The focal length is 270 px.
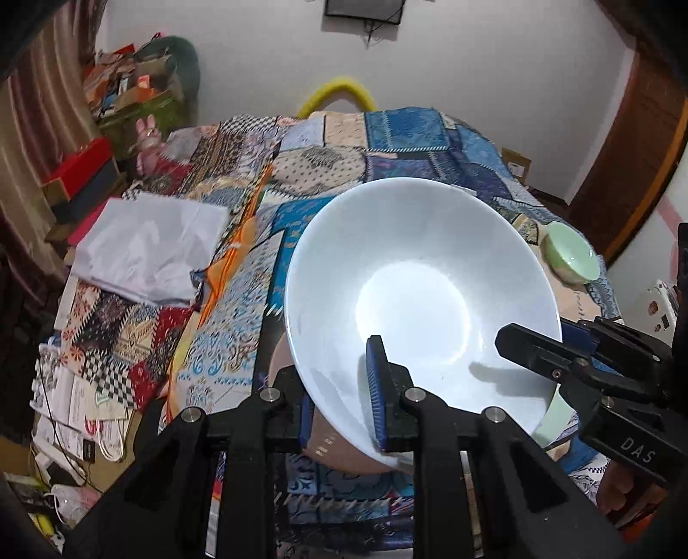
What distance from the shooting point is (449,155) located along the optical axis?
25.86 inches

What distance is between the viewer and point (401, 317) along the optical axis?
0.474 feet

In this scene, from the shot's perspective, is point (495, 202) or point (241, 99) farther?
point (241, 99)

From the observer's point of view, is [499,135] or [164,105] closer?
[164,105]

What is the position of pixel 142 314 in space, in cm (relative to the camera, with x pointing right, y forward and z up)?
(-38.7, 39.1, -6.9)

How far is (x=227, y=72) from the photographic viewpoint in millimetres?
1082

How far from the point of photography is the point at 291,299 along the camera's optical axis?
9.5 centimetres

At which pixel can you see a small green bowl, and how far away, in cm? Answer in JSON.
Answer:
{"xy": [569, 254], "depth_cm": 39.9}

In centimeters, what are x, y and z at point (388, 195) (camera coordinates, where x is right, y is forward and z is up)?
(2.3, 13.7, 4.5)

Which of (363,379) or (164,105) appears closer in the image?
(363,379)

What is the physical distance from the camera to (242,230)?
0.497 m

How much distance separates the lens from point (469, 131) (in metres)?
0.726

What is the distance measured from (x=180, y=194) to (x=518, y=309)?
2.693 ft

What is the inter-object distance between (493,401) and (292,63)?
5.434 feet

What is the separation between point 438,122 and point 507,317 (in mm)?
797

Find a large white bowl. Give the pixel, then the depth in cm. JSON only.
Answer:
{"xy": [422, 296], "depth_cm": 15.2}

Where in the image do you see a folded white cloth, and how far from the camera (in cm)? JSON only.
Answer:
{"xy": [151, 244], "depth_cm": 49.6}

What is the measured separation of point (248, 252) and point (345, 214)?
327mm

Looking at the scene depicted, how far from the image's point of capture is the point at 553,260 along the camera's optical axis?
367 millimetres

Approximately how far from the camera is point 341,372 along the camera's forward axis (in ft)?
0.381

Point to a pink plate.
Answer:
(344, 451)
